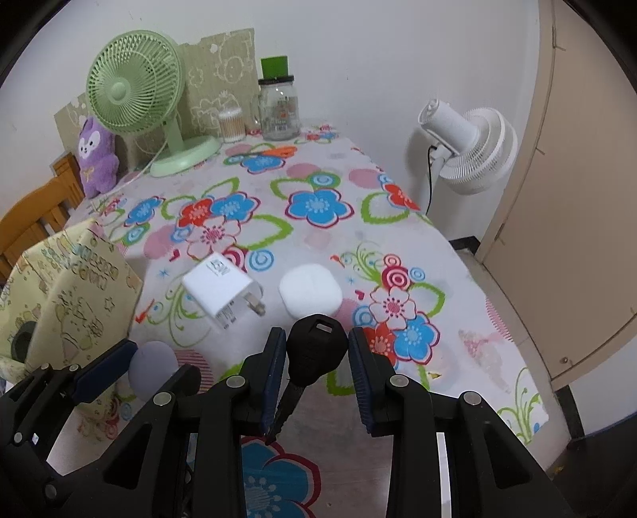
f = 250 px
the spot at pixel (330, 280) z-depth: 0.194 meters
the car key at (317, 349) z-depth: 0.115 meters
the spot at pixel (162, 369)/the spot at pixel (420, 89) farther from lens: the spot at pixel (420, 89)
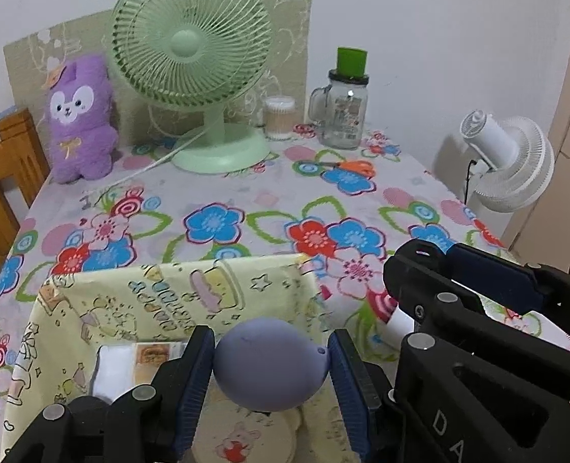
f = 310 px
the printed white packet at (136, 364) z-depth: 0.204 meters
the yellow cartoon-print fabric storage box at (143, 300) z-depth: 0.199 meters
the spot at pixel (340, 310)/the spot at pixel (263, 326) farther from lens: the spot at pixel (340, 310)
